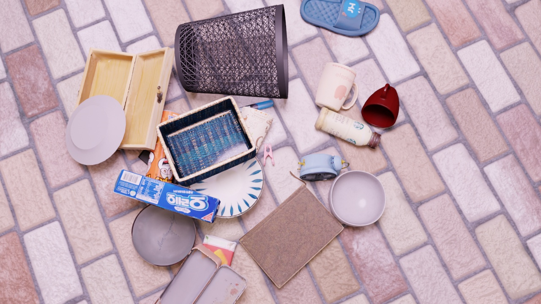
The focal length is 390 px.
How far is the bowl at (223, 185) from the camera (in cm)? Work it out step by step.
Edges: (190, 188), (257, 158)
Real span ≈ 17.5 cm
Span in the image = √((257 − 190)² + (188 − 158)²) = 73 px
Depth = focal length × real span ÷ span in the image = 390 × 17.5 ÷ 73 = 93.5 cm
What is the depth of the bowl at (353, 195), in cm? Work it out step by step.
Edges: (328, 198), (385, 198)
Real span ≈ 13.7 cm
Span in the image = 385 − 328 = 57 px
Depth = focal length × real span ÷ span in the image = 390 × 13.7 ÷ 57 = 93.7 cm
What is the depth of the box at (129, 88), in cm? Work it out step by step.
Edges: (126, 52), (126, 149)
Real span ≈ 24.0 cm
Span in the image = 149 − 52 = 97 px
Depth = focal length × real span ÷ span in the image = 390 × 24.0 ÷ 97 = 96.5 cm
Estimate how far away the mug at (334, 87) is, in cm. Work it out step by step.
Edges: (336, 63), (337, 112)
Real span ≈ 12.4 cm
Span in the image = √((337 − 336)² + (112 − 63)²) = 49 px
Depth = focal length × real span ÷ span in the image = 390 × 12.4 ÷ 49 = 98.7 cm
